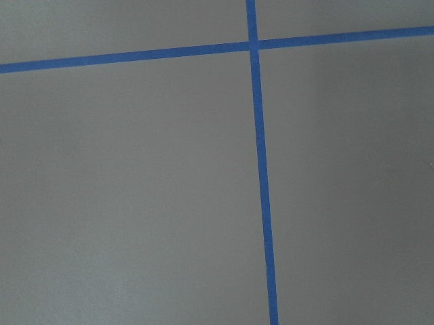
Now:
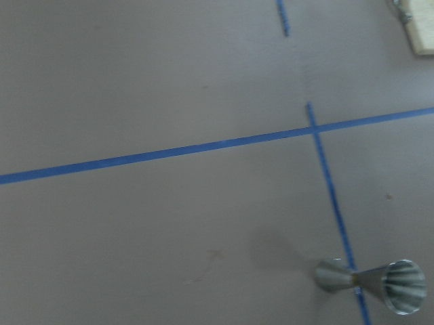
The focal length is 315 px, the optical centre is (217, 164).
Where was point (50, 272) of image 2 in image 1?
[276, 138]
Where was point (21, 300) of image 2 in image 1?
[250, 158]
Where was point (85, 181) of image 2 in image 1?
[314, 54]
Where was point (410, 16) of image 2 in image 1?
out of view
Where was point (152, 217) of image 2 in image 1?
[375, 101]
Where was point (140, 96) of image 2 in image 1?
out of view
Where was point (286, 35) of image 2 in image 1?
out of view
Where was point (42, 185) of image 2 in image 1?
[274, 53]
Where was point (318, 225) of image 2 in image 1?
out of view
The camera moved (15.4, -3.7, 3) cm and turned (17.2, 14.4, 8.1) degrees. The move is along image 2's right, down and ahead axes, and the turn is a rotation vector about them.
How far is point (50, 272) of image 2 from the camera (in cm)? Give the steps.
Same point in image 1: (276, 138)
Lens distortion: small
Corrected for the turn = (276, 138) rotated by (-17.2, -14.4, -8.1) degrees = (199, 231)
Parallax in x = 199 − 50 = 149 px
Pixels from centre = 199 − 217 = -18 px
Depth = (focal length × move right − pixels from centre × move ahead) ÷ parallax = (315 × 15.4 − (-18) × 3) ÷ 149 = (4851 − (-54)) ÷ 149 = 4905 ÷ 149 = 32.9 cm
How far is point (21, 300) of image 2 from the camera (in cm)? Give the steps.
Same point in image 1: (250, 158)
Lens distortion: small
Corrected for the turn = (250, 158) rotated by (-17.2, -14.4, -8.1) degrees = (176, 256)
Parallax in x = 176 − 21 = 155 px
Pixels from centre = 176 − 217 = -41 px
Depth = (focal length × move right − pixels from centre × move ahead) ÷ parallax = (315 × 15.4 − (-41) × 3) ÷ 155 = (4851 − (-123)) ÷ 155 = 4974 ÷ 155 = 32.1 cm
